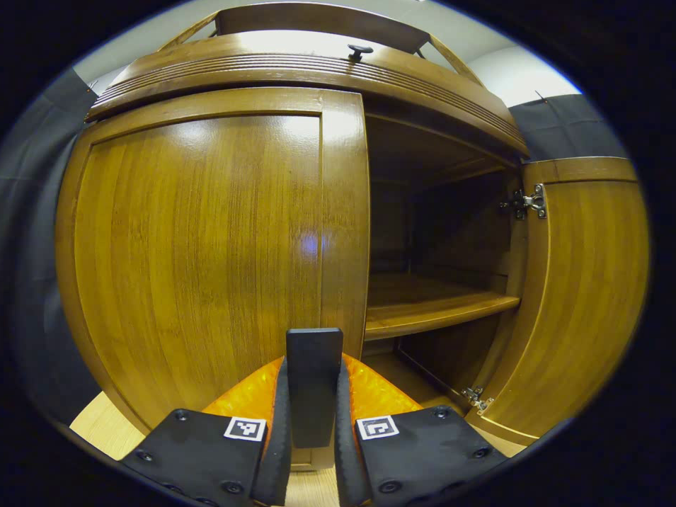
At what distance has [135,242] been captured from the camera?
0.365 feet

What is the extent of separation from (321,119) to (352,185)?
0.211 ft

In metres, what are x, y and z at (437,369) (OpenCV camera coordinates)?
(0.226, 0.283, 0.400)

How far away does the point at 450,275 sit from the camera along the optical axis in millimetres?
413

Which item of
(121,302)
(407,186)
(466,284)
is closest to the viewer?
(121,302)

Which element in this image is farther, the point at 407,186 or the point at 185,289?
the point at 407,186

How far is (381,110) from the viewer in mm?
176

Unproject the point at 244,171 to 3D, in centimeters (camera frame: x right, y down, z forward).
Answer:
(-6.1, -6.3, 13.3)

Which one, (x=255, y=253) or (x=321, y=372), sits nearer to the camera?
(x=321, y=372)

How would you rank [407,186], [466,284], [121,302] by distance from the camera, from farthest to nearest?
[407,186], [466,284], [121,302]

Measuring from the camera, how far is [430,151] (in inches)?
10.26

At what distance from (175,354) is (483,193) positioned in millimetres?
470

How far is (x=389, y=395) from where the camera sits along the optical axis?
0.287ft

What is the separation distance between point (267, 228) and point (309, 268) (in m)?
0.041

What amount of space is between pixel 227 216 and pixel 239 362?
12.1cm

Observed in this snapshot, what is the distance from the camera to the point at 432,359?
1.404ft

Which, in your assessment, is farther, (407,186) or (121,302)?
(407,186)

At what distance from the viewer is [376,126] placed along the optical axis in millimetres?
203

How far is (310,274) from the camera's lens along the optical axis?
151 mm

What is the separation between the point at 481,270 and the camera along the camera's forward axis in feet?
1.088

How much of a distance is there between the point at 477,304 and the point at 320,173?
243 mm

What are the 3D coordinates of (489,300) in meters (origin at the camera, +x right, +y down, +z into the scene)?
(0.205, 0.069, 0.248)

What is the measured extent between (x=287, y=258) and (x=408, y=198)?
18.83 inches
